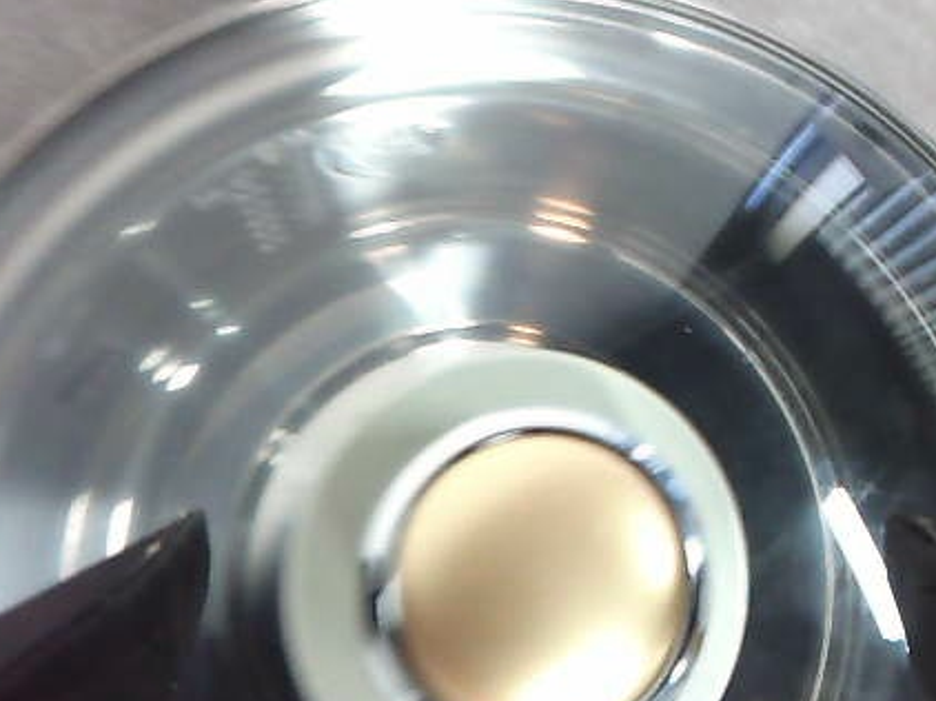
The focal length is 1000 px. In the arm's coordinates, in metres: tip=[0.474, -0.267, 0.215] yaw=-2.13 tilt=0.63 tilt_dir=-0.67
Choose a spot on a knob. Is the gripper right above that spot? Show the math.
Knob: pixel (528, 593)
Going straight down, the gripper lands at: (545, 544)
Offset right in the image ≈ -0.002 m
Offset up in the image ≈ -0.006 m
Image right, in the arm's axes = (cos(yaw), sin(yaw)) = (cos(-2.13), sin(-2.13)) = (-0.531, -0.848)
Image up, in the arm's axes = (-sin(yaw), cos(yaw)) = (0.848, -0.531)
Move = offset right × image right + offset up × image up = -0.002 × (-0.531, -0.848) + (-0.006) × (0.848, -0.531) = (-0.004, 0.005) m
Goal = tip + move = (0.474, -0.267) + (-0.004, 0.005) = (0.470, -0.262) m
Distance to move = √((-0.004)² + 0.005²) = 0.006 m
Lined up (within 0.02 m)? 0.006 < 0.02, so yes
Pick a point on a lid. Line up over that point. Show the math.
Lid: pixel (489, 362)
Going straight down, the gripper lands at: (545, 544)
Offset right in the image ≈ -0.008 m
Offset up in the image ≈ 0.029 m
Image right, in the arm's axes = (cos(yaw), sin(yaw)) = (cos(-2.13), sin(-2.13)) = (-0.531, -0.848)
Image up, in the arm's axes = (-sin(yaw), cos(yaw)) = (0.848, -0.531)
Move = offset right × image right + offset up × image up = -0.008 × (-0.531, -0.848) + 0.029 × (0.848, -0.531) = (0.029, -0.009) m
Goal = tip + move = (0.474, -0.267) + (0.029, -0.009) = (0.503, -0.276) m
Distance to move = √(0.029² + (-0.009)²) = 0.030 m
Lined up before moving (within 0.02 m)? 0.030 ≥ 0.02, so no
